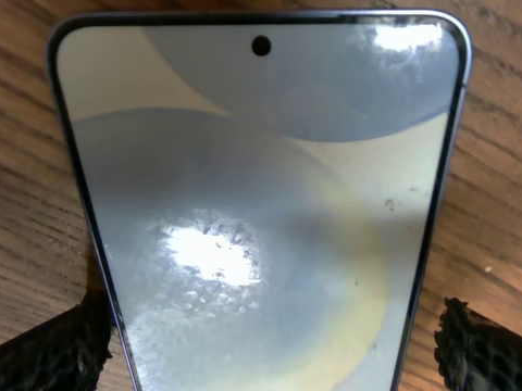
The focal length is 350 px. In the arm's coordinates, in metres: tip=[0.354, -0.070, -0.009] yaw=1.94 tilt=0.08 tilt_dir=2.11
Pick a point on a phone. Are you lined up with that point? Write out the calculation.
Phone: at (260, 124)
Spot straight below the gripper: (273, 320)
Error right in the image: about -0.003 m
Error up in the image: about 0.055 m
Image right, in the arm's axes = (cos(yaw), sin(yaw)) = (cos(1.94), sin(1.94)) = (-0.361, 0.933)
Image up, in the arm's axes = (-sin(yaw), cos(yaw)) = (-0.933, -0.361)
Move = error right * image right + error up * image up = -0.003 * (-0.361, 0.933) + 0.055 * (-0.933, -0.361) = (-0.050, -0.023) m
New position = tip + move = (0.354, -0.070) + (-0.050, -0.023) = (0.304, -0.093) m
Distance to move = sqrt((-0.050)^2 + (-0.023)^2) = 0.055 m
Lined up (within 0.02 m)? 0.055 >= 0.02, so no
